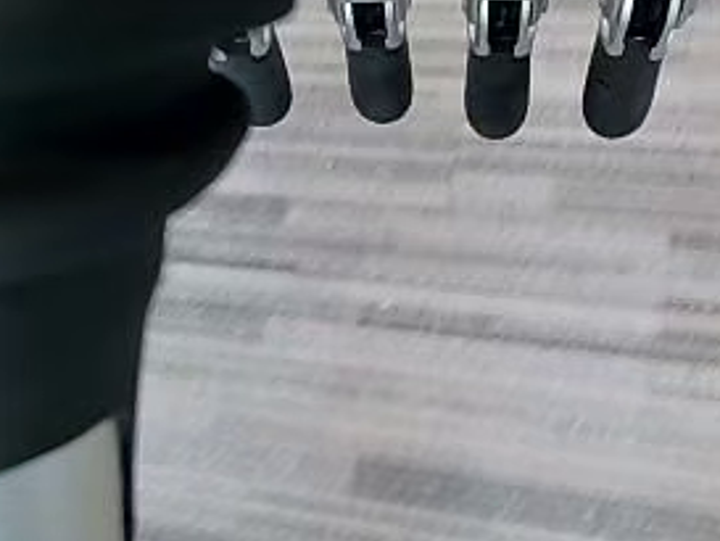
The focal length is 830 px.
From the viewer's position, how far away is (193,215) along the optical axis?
0.671 meters

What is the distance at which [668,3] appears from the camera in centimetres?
14.9

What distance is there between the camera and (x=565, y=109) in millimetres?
594

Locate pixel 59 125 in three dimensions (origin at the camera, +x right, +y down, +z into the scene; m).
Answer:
(-0.017, -0.008, 0.050)

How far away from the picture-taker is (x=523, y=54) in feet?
0.598

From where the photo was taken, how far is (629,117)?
19.1cm

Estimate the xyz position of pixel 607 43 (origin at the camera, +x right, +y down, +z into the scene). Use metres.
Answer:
(0.051, -0.047, 0.167)

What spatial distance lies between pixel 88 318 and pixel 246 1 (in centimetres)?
2.4

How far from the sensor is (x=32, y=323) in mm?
52

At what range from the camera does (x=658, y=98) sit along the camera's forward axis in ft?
1.885

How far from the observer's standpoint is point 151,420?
0.645m

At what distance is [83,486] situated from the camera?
5.8cm

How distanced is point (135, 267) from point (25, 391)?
11 millimetres

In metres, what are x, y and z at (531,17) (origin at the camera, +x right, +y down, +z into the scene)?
(0.035, -0.052, 0.170)
